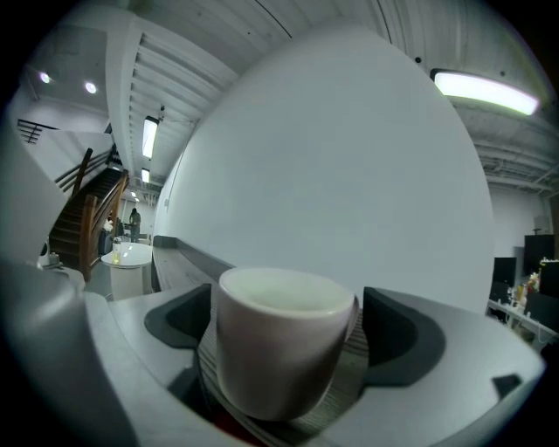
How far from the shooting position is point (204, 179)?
52.4 centimetres

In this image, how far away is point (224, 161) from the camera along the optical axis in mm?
426

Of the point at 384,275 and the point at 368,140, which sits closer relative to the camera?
the point at 384,275

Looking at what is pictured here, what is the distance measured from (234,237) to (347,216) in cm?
24.1

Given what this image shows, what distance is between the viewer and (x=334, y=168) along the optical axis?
0.587 ft

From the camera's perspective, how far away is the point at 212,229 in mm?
378

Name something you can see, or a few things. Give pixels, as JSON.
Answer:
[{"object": "cup", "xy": [282, 341]}]

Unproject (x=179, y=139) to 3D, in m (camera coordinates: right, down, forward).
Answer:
(-1.738, -1.437, 1.700)

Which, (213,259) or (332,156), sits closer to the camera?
(332,156)

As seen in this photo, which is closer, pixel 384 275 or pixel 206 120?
pixel 384 275

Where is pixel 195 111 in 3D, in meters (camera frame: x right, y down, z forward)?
(-1.135, -1.481, 1.245)

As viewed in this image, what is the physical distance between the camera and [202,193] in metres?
0.507

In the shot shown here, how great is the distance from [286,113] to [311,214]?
0.275m

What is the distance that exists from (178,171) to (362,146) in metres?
1.707

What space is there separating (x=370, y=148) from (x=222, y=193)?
385mm

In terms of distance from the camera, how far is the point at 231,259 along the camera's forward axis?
11.34 inches

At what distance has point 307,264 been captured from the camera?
179mm

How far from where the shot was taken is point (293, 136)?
241mm
